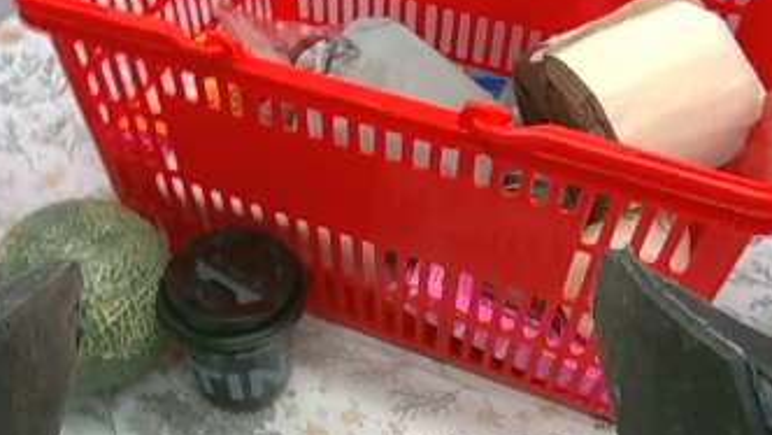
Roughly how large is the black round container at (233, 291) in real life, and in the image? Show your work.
Real size ~ 10.9 cm
Edge pixels: (210, 400), (246, 229)
Apparent size = sqrt((246 - 210)**2 + (400 - 229)**2) = 175 px
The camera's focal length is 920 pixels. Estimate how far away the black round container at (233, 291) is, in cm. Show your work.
Depth = focal length * real size / apparent size = 920 * 10.9 / 175 = 57.3 cm
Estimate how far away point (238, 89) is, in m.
0.505
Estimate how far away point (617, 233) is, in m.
0.469
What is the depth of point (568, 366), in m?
0.561
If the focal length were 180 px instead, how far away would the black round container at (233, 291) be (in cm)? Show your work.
Depth = focal length * real size / apparent size = 180 * 10.9 / 175 = 11.2 cm
